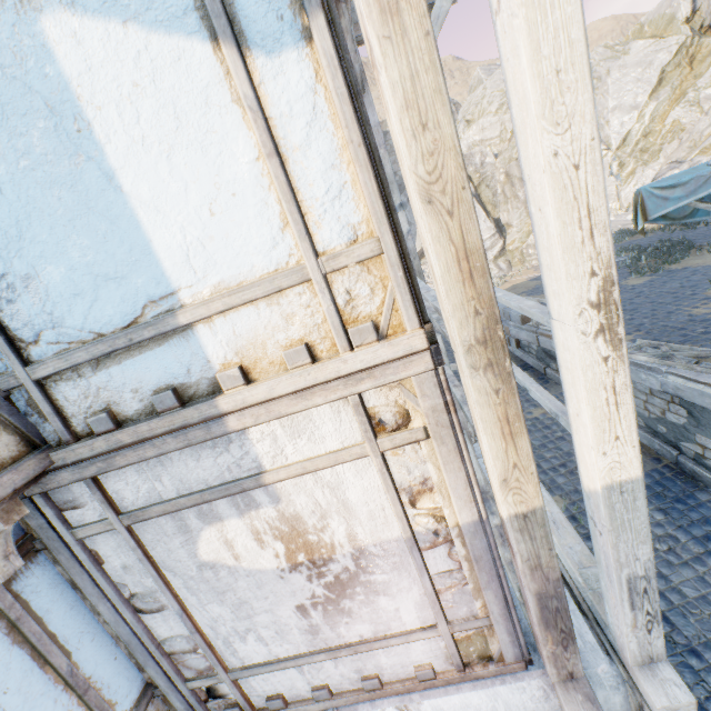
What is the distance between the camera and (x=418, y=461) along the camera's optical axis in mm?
2416

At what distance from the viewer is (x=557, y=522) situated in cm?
403

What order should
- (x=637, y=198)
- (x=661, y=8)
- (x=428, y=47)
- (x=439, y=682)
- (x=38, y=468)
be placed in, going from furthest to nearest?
(x=661, y=8) > (x=637, y=198) > (x=439, y=682) > (x=38, y=468) > (x=428, y=47)

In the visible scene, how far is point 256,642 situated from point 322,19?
4285 mm

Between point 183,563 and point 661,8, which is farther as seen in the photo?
point 661,8

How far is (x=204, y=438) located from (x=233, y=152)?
171cm

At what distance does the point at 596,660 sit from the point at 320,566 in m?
2.38

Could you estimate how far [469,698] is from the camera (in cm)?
296

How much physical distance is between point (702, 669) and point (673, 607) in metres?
0.82

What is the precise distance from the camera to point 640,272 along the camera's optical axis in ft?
43.0

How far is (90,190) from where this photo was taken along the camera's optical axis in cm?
193

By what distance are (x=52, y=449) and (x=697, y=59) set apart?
38.4 m

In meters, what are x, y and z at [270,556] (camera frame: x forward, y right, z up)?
(2.72, -0.65, -1.53)

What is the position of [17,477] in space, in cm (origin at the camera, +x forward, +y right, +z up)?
(221, -210, -76)

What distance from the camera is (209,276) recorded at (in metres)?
2.06

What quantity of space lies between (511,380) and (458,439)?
559 mm

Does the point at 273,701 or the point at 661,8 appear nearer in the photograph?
the point at 273,701

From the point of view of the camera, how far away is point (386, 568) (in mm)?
2727

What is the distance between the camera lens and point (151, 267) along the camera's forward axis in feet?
6.72

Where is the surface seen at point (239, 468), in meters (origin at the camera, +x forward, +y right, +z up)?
(2.47, -0.81, -0.78)

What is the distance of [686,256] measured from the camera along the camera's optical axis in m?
13.1

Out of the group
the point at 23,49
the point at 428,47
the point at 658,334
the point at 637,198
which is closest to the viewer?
the point at 428,47

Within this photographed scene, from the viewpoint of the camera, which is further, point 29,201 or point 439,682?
point 439,682
